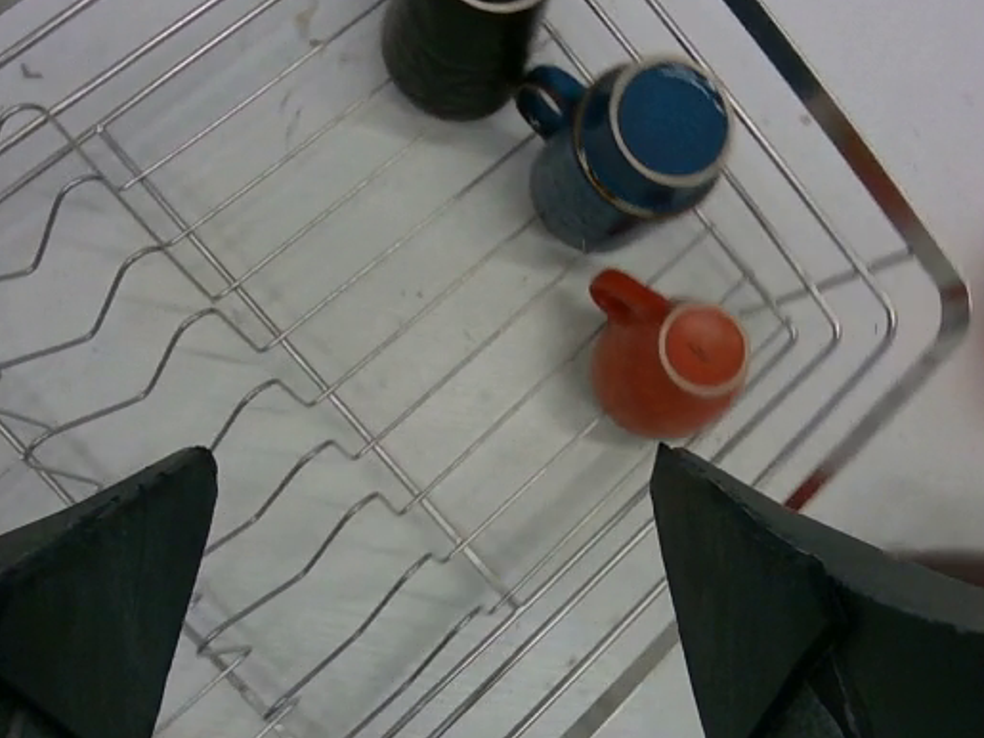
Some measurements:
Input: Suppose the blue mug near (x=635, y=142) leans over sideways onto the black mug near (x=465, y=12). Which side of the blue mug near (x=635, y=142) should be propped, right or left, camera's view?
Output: Left
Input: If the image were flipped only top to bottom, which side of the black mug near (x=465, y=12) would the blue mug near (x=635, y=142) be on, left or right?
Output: Right
